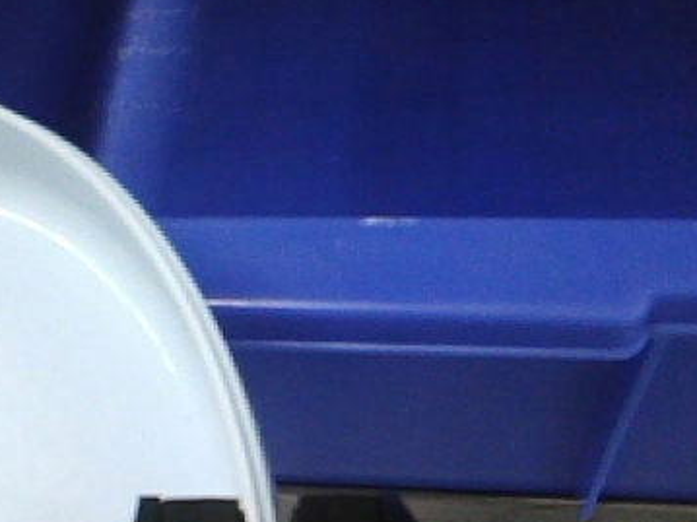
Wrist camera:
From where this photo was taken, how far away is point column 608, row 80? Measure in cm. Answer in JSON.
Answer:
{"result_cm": 45.5}
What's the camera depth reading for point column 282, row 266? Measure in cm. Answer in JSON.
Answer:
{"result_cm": 20.2}
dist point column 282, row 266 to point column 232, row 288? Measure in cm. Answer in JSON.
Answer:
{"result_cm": 1.2}
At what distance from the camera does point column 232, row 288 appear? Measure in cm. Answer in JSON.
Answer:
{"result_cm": 20.0}
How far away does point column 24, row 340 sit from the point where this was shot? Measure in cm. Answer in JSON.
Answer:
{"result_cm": 14.9}
